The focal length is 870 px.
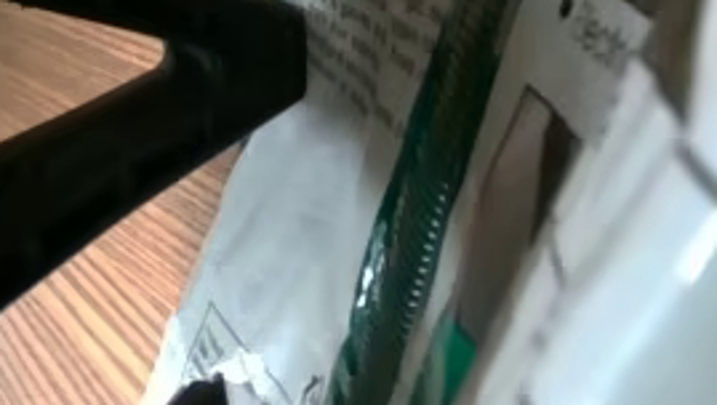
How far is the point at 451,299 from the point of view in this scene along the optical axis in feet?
0.371

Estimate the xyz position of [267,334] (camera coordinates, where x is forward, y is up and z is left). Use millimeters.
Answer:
(144, -21, 15)

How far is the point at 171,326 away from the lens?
17.5cm

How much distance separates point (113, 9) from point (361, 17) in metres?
0.035

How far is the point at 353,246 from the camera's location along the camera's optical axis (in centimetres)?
12.7

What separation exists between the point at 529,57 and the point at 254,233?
0.068 m

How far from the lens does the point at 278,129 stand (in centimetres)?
14.0

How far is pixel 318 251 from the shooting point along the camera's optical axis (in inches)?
5.26

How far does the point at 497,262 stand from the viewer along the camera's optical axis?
10.3 centimetres

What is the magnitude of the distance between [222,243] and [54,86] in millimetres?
86

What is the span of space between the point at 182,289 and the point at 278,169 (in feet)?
0.154

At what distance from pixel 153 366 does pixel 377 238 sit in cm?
8.6

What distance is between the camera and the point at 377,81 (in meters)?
0.121

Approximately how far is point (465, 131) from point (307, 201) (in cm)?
3.7

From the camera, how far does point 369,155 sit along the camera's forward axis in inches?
4.87

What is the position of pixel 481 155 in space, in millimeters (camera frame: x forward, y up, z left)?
(104, 6, -15)

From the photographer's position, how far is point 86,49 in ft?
0.650

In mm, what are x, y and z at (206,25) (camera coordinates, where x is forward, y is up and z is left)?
(117, 25, 21)
